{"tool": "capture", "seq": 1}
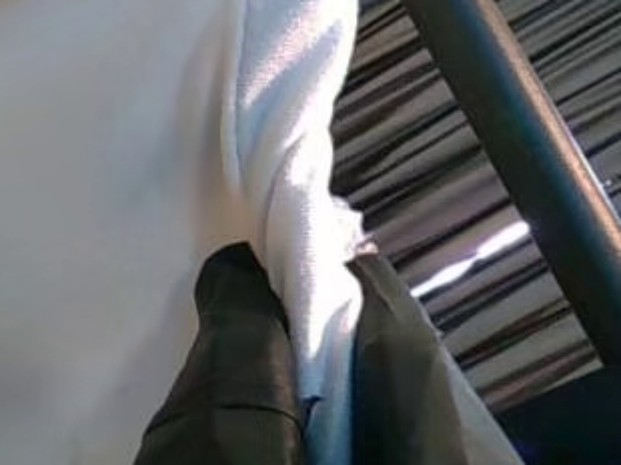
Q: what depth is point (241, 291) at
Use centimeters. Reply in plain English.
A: The depth of point (241, 291) is 8.0 cm.
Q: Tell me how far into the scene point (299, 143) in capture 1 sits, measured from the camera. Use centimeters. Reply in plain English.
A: Point (299, 143) in capture 1 lies at roughly 9.4 cm from the camera.
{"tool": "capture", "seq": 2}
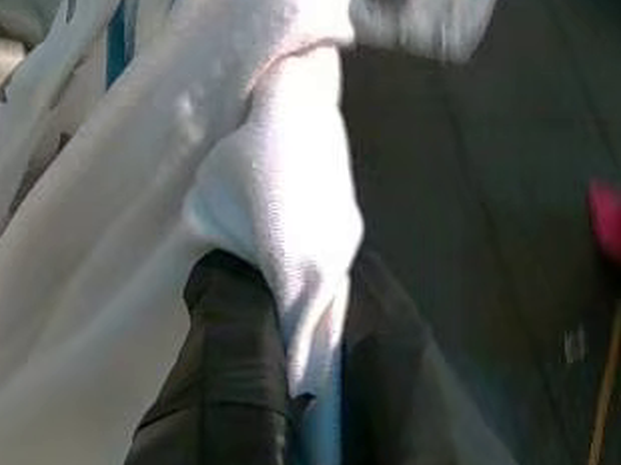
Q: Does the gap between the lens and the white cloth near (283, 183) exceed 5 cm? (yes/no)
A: yes
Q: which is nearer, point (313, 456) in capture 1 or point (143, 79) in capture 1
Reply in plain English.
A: Measured from the camera, the closer of point (313, 456) in capture 1 and point (143, 79) in capture 1 is point (313, 456) in capture 1.
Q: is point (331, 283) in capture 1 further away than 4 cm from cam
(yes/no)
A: yes
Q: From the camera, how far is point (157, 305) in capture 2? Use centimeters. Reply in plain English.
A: Point (157, 305) in capture 2 lies at roughly 10.0 cm from the camera.
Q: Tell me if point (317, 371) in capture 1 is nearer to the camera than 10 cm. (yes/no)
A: yes
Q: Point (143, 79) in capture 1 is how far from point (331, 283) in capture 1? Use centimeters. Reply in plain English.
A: From point (331, 283) in capture 1 to point (143, 79) in capture 1 it is 5.3 cm.
